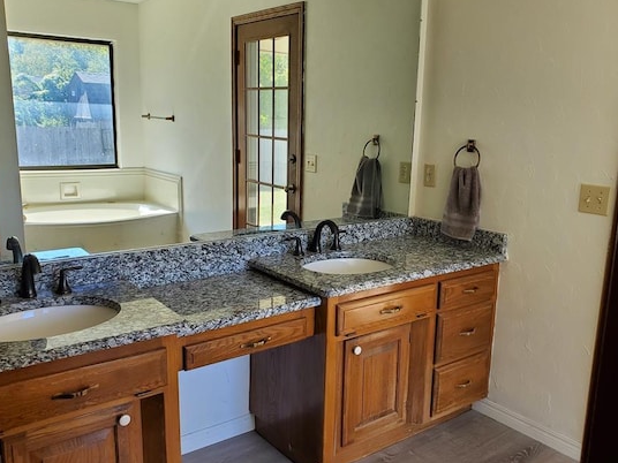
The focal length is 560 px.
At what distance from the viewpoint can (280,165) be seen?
249 centimetres

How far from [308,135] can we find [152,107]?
75 cm

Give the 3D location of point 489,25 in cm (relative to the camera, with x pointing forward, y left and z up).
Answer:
(241, -77, 88)

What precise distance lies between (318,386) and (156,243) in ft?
2.59

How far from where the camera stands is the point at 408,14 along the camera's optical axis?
2.62m

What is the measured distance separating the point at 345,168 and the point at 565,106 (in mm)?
966

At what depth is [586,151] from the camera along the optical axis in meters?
2.16

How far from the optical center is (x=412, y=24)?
2641mm

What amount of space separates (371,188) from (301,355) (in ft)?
3.21

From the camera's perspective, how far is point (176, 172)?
2144 mm

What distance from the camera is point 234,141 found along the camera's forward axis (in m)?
2.31

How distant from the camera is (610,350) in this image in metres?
0.50

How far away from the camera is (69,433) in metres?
1.46

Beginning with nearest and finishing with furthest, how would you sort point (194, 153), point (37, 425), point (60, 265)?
point (37, 425) < point (60, 265) < point (194, 153)

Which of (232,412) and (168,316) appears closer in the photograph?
(168,316)

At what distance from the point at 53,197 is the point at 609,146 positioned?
6.54 ft

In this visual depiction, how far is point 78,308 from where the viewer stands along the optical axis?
1.73 m

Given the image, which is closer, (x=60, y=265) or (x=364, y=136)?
(x=60, y=265)

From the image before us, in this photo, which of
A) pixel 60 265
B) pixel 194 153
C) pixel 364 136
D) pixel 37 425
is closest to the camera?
pixel 37 425

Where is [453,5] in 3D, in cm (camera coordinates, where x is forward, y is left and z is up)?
(254, -65, 102)

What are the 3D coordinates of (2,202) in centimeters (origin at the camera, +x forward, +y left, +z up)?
(179, 98, 9)

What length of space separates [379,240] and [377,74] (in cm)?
79

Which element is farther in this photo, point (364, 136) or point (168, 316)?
point (364, 136)
